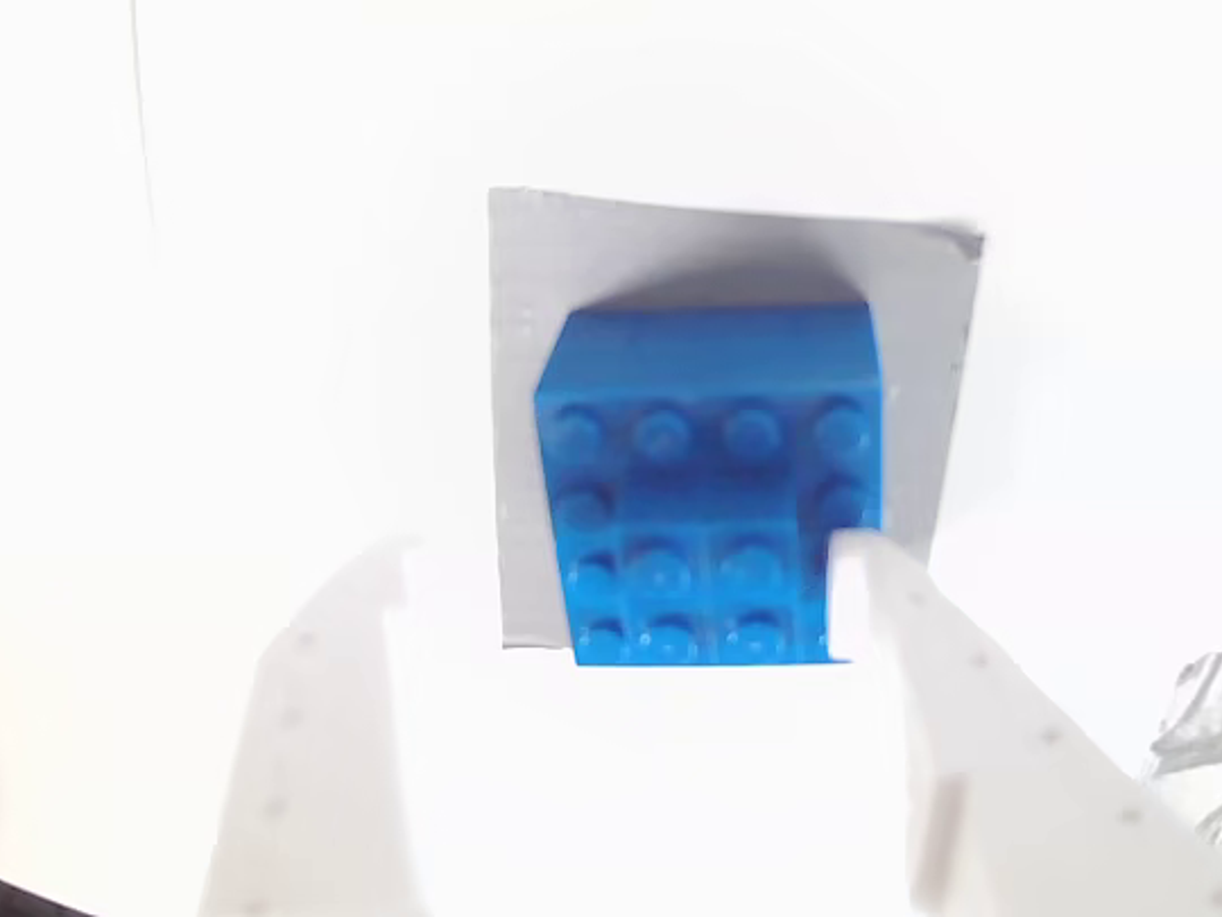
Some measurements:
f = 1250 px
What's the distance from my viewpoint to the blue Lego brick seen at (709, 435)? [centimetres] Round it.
The blue Lego brick seen at (709, 435) sits about 12 centimetres away.
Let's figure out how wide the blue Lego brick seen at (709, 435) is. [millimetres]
I'd say 32 millimetres.
